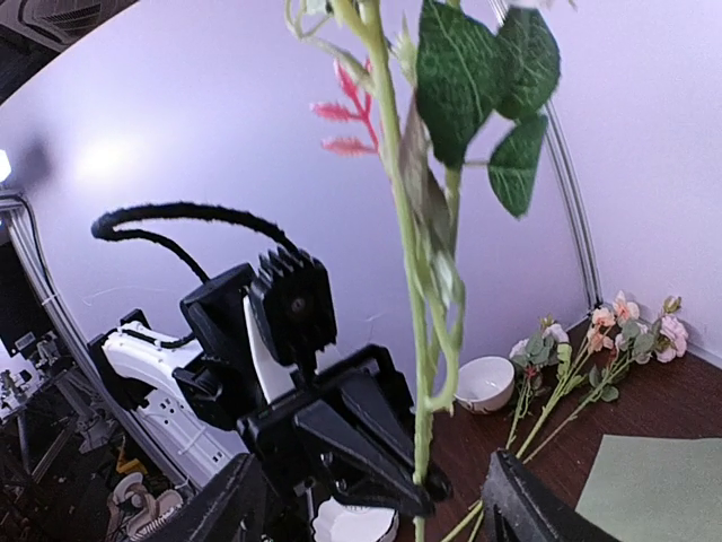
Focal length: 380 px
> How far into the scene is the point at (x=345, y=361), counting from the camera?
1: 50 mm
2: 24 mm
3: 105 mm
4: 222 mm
4
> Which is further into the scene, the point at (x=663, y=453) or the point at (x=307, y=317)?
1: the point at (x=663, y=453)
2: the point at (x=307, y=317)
1
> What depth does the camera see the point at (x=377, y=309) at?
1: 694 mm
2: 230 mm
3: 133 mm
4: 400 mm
1
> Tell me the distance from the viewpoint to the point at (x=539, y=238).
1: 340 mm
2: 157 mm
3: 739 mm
3
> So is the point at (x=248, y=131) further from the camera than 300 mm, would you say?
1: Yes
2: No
1
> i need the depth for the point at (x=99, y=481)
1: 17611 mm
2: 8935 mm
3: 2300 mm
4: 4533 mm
3
